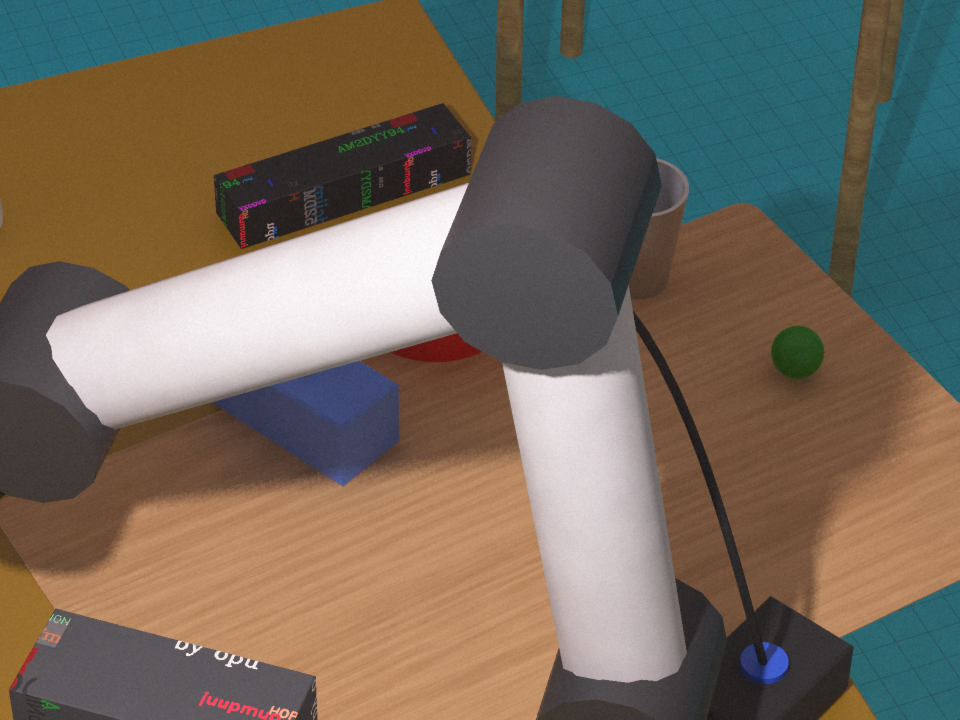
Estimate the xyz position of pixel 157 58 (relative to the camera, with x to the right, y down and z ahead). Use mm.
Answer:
(-256, -239, 2285)

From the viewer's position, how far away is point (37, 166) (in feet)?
7.18

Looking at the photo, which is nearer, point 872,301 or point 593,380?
point 593,380

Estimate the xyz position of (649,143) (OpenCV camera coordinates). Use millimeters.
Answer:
(201, -256, 3415)

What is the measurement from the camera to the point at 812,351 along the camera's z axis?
78.84 inches

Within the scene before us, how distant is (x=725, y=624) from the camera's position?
6.104ft

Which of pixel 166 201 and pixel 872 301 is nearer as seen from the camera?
pixel 166 201

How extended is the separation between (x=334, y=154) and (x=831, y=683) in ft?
1.95

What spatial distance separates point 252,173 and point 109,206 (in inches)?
4.55

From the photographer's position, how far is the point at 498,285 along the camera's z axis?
1391mm

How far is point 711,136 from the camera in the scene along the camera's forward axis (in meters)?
3.43

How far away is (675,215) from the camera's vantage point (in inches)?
79.91

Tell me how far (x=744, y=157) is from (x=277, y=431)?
1532 millimetres

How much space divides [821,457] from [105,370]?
0.60 metres

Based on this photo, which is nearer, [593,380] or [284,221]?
[593,380]

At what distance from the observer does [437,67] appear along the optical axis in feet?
7.48

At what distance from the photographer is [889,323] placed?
3.19 metres
